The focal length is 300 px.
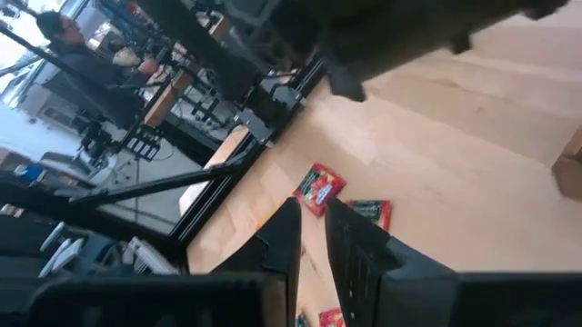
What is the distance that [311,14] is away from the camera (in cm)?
15.9

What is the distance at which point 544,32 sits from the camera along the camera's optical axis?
0.318 meters

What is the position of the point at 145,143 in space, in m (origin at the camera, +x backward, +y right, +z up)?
(-1.892, -0.935, 0.122)

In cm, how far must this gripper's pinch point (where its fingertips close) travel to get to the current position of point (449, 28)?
12.7

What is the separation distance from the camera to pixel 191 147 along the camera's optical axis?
6.752ft

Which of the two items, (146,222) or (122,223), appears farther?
(146,222)

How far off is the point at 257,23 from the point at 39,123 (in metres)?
5.422

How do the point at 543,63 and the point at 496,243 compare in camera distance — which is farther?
the point at 543,63

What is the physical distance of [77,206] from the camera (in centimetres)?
51.8

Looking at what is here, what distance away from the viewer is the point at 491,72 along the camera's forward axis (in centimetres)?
33.8

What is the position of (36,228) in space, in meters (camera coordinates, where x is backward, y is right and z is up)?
(-2.567, -2.225, -0.584)

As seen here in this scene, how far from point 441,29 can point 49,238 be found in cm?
314.3

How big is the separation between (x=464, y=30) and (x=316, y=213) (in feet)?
0.980

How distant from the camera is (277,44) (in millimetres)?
187

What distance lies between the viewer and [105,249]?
2117 mm

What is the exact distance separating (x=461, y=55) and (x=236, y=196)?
44.9 cm

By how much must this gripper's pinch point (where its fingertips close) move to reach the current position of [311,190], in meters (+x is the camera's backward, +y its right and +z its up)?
(-0.339, 0.021, -0.024)

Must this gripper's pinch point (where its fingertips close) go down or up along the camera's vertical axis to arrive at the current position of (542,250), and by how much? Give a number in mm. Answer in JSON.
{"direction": "down", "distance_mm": 52}

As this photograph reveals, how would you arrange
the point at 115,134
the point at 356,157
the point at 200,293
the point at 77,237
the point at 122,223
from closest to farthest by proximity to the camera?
the point at 200,293 < the point at 356,157 < the point at 122,223 < the point at 115,134 < the point at 77,237

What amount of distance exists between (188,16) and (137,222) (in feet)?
1.374

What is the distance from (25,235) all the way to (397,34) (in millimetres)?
3309

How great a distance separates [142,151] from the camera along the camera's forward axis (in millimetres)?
1914

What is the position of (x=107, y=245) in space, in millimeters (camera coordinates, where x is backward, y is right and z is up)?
(-2145, -1337, -614)

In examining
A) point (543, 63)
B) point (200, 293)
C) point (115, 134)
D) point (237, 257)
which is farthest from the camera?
point (115, 134)

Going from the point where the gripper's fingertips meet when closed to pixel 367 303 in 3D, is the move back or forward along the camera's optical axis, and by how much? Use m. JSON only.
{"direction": "back", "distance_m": 0.042}

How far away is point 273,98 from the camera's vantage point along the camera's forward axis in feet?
1.924

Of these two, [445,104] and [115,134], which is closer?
[445,104]
